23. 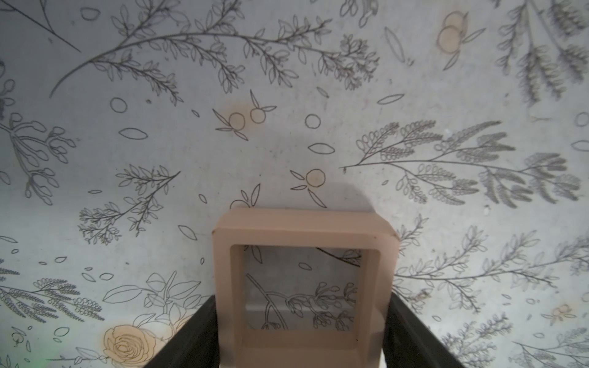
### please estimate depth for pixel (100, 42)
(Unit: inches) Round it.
3 in

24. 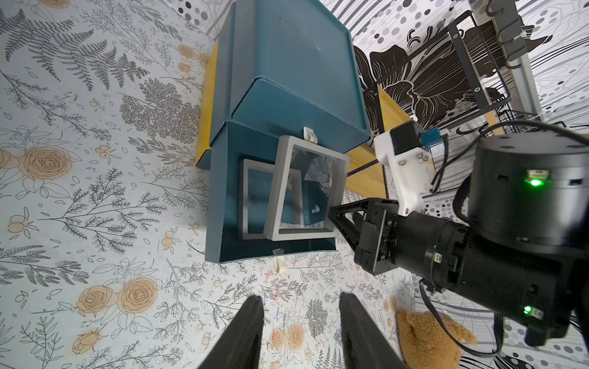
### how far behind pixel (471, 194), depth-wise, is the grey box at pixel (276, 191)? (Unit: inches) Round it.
3 in

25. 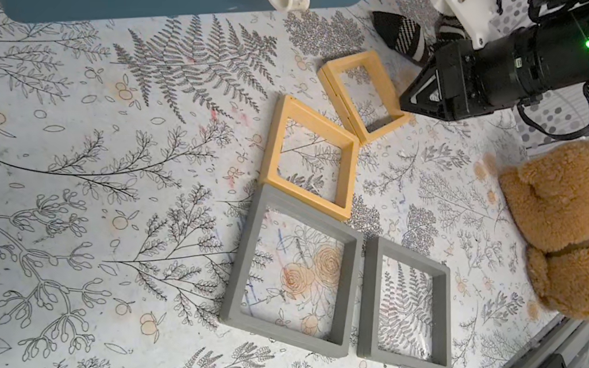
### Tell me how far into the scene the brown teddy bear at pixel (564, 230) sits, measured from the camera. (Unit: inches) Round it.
21 in

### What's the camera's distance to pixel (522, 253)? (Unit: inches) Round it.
22 in

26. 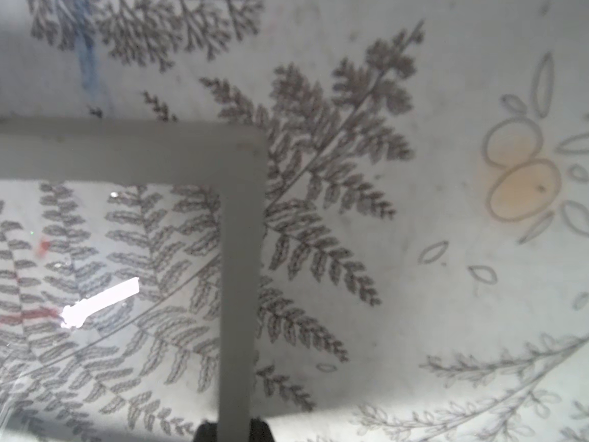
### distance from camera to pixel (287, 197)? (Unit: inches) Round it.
3 in

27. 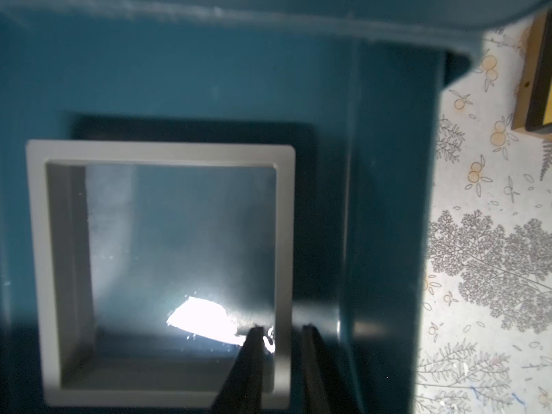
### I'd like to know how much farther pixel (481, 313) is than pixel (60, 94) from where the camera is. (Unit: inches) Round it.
4 in

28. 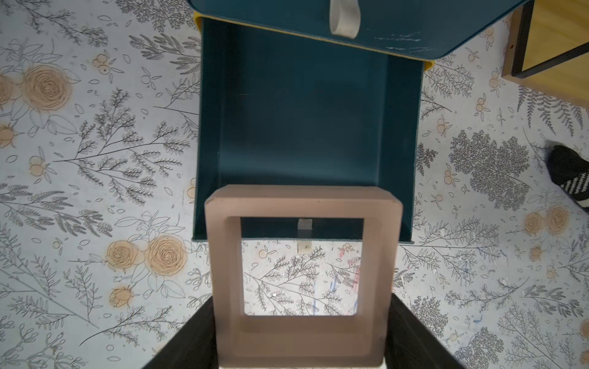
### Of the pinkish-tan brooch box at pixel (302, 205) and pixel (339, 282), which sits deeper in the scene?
pixel (339, 282)

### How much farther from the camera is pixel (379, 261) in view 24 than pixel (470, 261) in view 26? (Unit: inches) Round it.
5 in

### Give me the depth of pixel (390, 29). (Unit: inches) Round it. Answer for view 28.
5 in

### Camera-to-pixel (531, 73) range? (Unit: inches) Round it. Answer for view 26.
3 in

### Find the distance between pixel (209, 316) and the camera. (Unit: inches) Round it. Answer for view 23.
3 in

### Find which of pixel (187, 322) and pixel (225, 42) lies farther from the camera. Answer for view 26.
pixel (187, 322)

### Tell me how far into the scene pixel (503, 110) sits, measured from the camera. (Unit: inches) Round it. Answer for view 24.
24 in

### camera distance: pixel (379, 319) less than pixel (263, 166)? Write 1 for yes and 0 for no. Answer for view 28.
1

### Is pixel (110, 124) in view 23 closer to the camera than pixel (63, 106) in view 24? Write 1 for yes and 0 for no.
1

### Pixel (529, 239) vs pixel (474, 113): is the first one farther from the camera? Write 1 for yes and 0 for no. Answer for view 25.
1

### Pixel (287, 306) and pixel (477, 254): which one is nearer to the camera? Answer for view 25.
pixel (287, 306)

